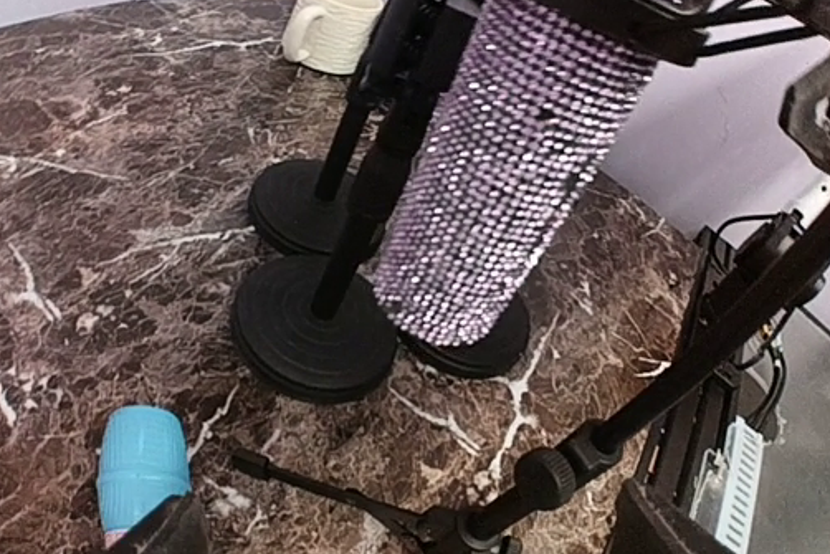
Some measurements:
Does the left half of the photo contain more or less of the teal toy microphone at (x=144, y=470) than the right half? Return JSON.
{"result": "more"}
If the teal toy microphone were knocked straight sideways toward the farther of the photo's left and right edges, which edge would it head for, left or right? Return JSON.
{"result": "right"}
